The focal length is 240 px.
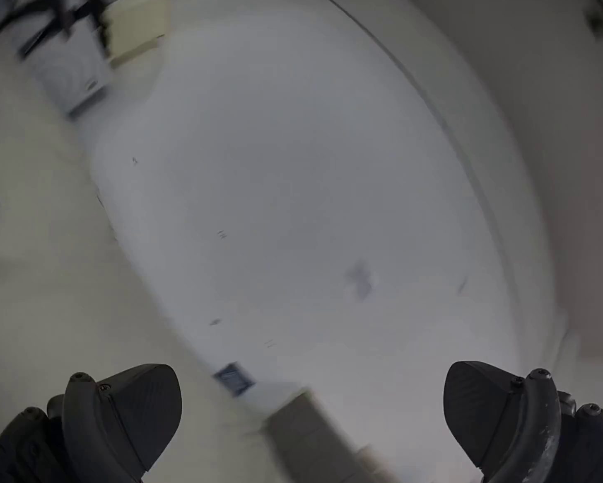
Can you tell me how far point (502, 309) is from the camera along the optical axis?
198.0 centimetres

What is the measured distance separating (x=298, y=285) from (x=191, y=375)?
71.4 cm

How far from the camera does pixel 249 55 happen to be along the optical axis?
1364 mm

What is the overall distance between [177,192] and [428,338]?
196.0 centimetres

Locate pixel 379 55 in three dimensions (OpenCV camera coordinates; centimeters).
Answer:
(73.9, -186.5, 178.8)

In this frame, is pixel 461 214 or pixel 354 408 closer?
pixel 354 408

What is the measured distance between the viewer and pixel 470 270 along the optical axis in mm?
1794

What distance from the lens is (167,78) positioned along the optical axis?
1.168 m

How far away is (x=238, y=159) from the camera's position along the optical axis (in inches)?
49.44

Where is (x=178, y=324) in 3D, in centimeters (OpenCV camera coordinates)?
(-62.1, 40.7, 103.3)

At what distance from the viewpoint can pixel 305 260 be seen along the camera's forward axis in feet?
4.270

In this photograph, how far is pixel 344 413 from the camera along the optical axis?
1.239 meters

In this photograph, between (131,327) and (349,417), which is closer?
(131,327)

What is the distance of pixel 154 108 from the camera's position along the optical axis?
3.697 ft

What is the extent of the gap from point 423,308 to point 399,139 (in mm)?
1330

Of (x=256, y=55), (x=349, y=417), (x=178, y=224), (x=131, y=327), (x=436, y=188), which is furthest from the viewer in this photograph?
(x=436, y=188)

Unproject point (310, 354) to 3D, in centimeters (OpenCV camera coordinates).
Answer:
(4.5, 63.8, 123.5)

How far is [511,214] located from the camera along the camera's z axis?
1.674 m

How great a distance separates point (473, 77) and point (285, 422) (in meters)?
3.066

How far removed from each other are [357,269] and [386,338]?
0.529 metres

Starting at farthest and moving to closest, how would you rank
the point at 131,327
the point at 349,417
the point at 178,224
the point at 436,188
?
the point at 436,188 > the point at 349,417 > the point at 178,224 > the point at 131,327

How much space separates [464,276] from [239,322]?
187.7 centimetres

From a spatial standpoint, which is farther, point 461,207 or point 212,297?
point 461,207
